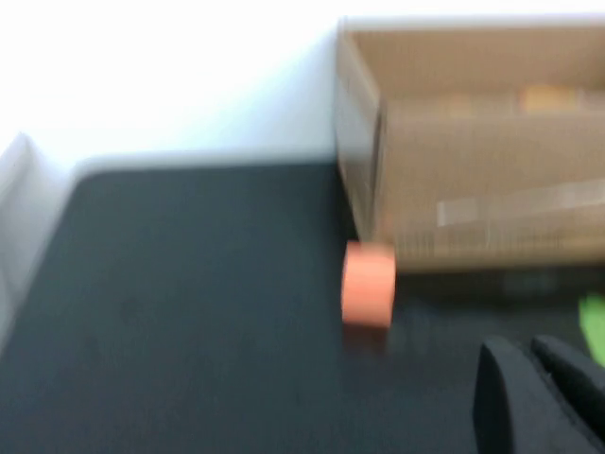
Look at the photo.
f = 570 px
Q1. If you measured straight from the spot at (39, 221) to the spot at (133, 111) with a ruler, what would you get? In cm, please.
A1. 18.7 centimetres

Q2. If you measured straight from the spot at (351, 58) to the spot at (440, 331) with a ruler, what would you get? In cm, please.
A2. 24.6 centimetres

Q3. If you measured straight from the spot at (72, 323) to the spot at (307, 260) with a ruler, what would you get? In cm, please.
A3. 19.4 centimetres

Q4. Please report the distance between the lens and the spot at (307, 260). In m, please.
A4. 0.496 metres

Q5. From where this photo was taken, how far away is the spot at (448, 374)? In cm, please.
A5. 39.4 centimetres

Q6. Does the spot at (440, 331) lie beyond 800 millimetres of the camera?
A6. no

